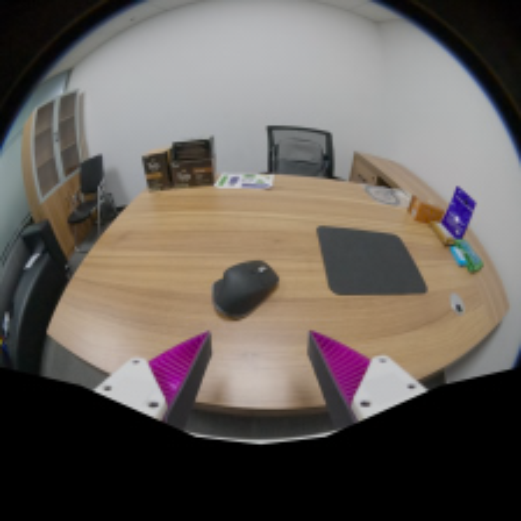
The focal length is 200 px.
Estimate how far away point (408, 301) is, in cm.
32.2
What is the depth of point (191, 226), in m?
0.48
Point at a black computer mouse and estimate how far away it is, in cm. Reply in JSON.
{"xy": [243, 287], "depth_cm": 29.5}
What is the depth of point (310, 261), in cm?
39.8
